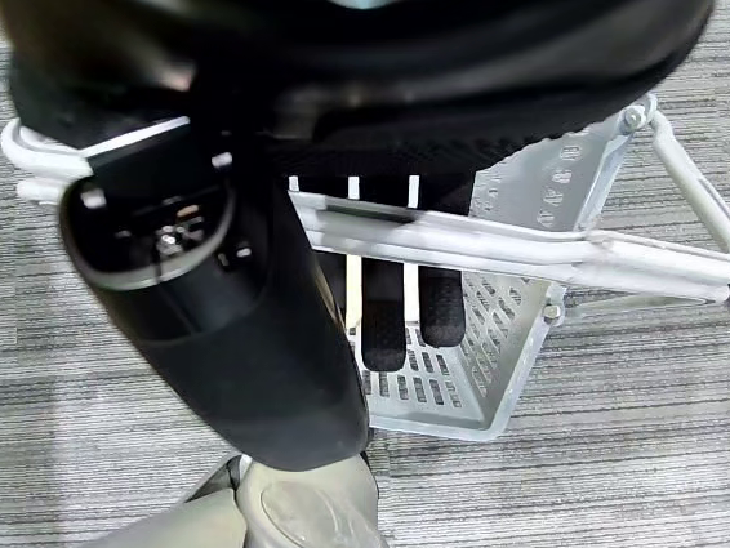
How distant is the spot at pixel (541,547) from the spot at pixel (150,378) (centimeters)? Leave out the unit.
58.6
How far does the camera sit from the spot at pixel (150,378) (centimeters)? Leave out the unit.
52.7
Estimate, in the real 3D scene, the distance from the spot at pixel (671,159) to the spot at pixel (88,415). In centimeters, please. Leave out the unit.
67.8
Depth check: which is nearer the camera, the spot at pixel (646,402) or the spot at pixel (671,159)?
spot at pixel (671,159)
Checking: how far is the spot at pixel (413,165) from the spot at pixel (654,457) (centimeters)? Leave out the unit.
65.6
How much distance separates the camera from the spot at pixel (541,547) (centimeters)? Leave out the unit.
51.1
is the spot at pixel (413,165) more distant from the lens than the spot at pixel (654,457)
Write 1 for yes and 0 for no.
0
